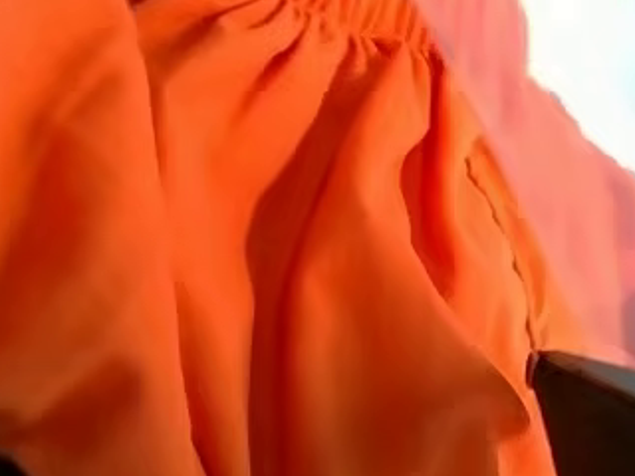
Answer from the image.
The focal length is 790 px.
<question>distance camera pixel column 141, row 405
[meters] Roughly is fine.</question>
<answer>0.06</answer>
<question>Okay, pixel column 104, row 290 versus pixel column 294, row 52: which one's closer to the camera?</question>
<answer>pixel column 104, row 290</answer>
<question>camera to pixel column 72, row 312 longer than camera to pixel column 391, row 229? (Y/N)</question>
<answer>N</answer>
<question>Taking pixel column 155, row 197 as the reference, how far behind it is pixel column 546, row 233 in depth, in meters? Roughly is fine.</question>
<answer>0.08</answer>
<question>What's the length of the vector from pixel column 546, row 233 to pixel column 141, row 405, in meters? Roughly is fine.</question>
<answer>0.11</answer>
